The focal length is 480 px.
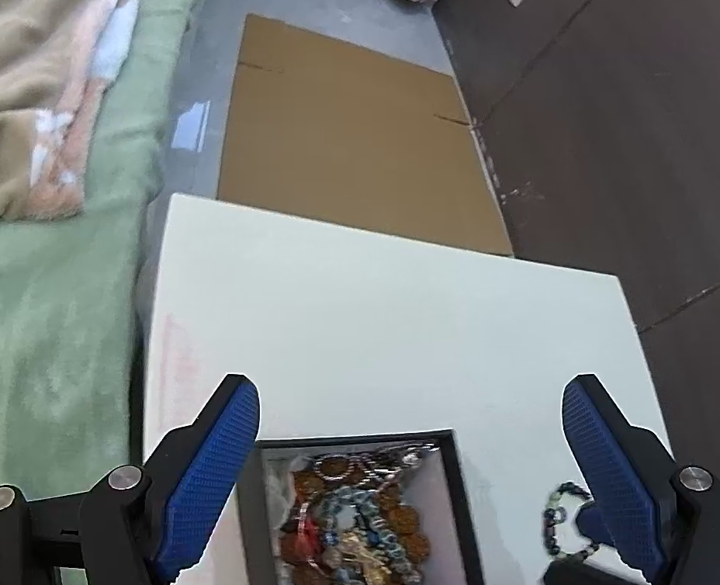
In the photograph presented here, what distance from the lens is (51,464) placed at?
0.639 ft

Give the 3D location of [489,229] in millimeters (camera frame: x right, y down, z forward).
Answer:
(310, -149, 1105)

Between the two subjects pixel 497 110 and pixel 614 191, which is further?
pixel 497 110

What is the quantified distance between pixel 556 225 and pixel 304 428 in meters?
0.881

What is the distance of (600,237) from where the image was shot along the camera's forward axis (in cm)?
86.6

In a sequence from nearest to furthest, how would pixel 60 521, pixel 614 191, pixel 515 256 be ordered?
pixel 60 521 → pixel 614 191 → pixel 515 256

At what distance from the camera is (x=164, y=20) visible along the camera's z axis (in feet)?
1.249

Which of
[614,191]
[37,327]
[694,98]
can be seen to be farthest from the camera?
[614,191]

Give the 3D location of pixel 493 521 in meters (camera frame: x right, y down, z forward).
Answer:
(0.083, 0.153, 0.280)

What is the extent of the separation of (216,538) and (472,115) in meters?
1.323

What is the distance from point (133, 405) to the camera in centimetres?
24.3

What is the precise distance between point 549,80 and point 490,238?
1.386ft

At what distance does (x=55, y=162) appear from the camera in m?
0.241

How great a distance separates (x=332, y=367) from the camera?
0.288m

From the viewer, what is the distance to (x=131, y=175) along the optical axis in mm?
296

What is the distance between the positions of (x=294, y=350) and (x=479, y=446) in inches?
5.46

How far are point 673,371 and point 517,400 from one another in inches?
21.55

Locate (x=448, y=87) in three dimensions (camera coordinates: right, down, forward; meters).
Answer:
(0.261, -0.624, 1.343)

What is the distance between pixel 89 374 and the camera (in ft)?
0.745

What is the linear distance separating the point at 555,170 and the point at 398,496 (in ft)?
3.076

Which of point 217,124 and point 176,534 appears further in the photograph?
point 217,124

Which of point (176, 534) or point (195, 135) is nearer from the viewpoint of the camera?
point (176, 534)

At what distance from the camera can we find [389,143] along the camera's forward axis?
3.615ft
